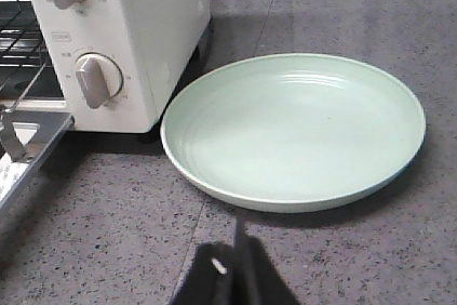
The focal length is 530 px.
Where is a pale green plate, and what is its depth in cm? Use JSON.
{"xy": [285, 132], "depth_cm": 42.6}
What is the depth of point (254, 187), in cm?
37.6
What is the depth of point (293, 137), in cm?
42.0
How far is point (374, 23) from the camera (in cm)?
57.7
